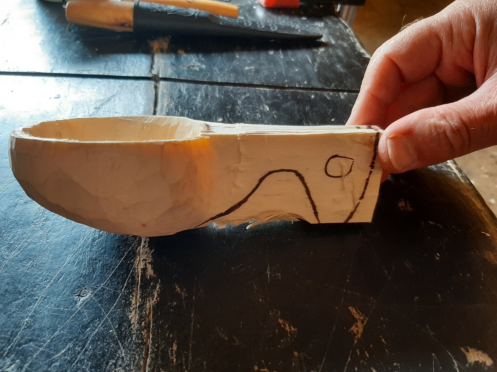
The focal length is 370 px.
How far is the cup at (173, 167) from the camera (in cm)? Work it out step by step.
Edges: (11, 170), (382, 170)
True size parallel to the image plane: about 19.2 cm
Apparent size = 382 - 11 = 371 px
Depth = focal length * true size / apparent size = 370 * 19.2 / 371 = 19.1 cm
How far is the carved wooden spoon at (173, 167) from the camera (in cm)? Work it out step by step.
Edges: (11, 170), (382, 170)
True size parallel to the image plane: about 19.2 cm
Apparent size = 382 - 11 = 371 px
Depth = focal length * true size / apparent size = 370 * 19.2 / 371 = 19.1 cm
